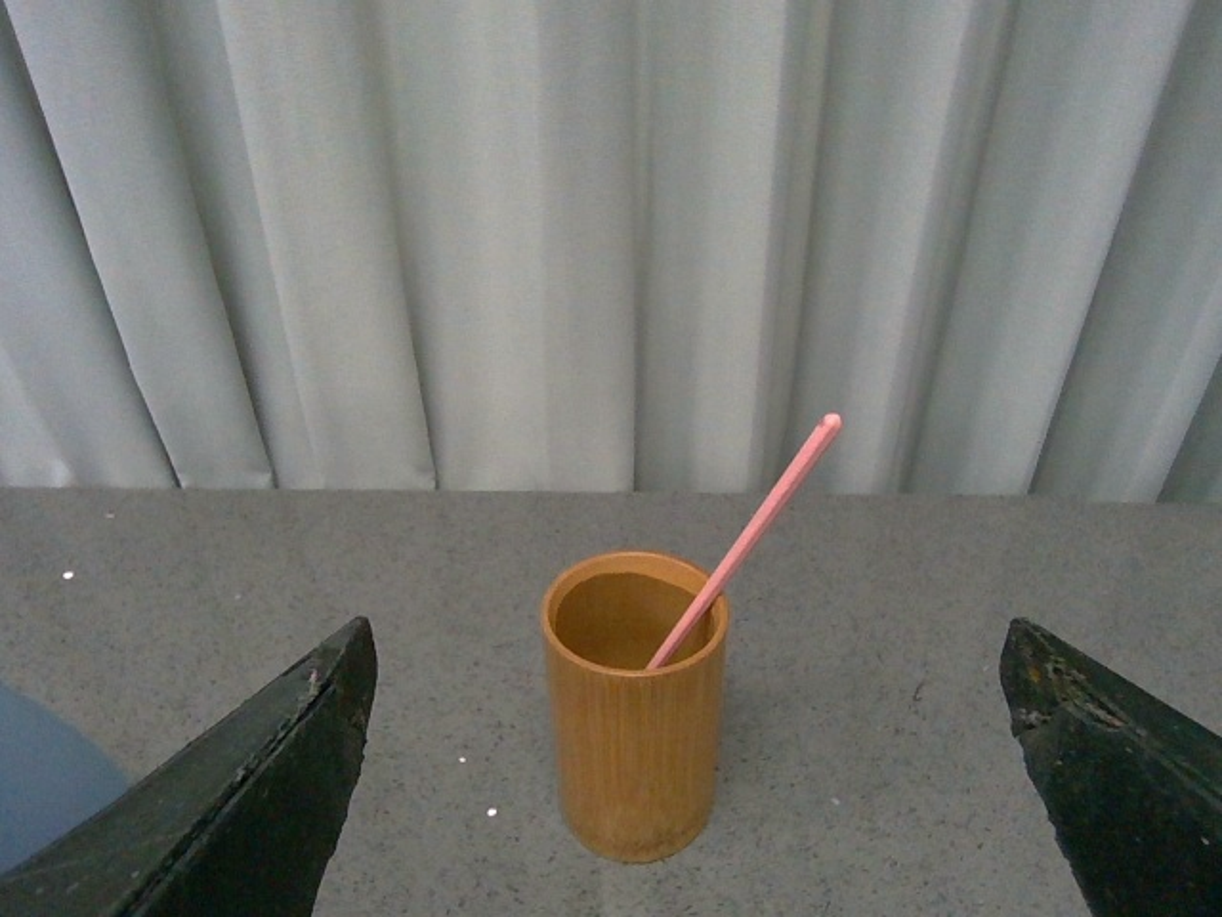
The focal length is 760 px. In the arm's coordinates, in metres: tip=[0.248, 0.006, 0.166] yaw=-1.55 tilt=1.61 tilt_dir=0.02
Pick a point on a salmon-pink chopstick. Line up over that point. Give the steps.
Salmon-pink chopstick: pixel (829, 425)
Going straight down, the gripper lands: below the picture
Offset right in the picture ≈ 0.076 m
Offset up in the picture ≈ 0.197 m
Picture right, in the arm's axes = (cos(yaw), sin(yaw)) = (cos(-1.55), sin(-1.55)) = (0.021, -1.000)
Picture up, in the arm's axes = (-sin(yaw), cos(yaw)) = (1.000, 0.021)
Move = offset right × picture right + offset up × picture up = 0.076 × (0.021, -1.000) + 0.197 × (1.000, 0.021) = (0.199, -0.072) m
Goal = tip + move = (0.248, 0.006) + (0.199, -0.072) = (0.447, -0.066) m
Distance to move = √(0.199² + (-0.072)²) = 0.212 m
Lined up before moving (within 0.02 m)? 0.212 ≥ 0.02, so no
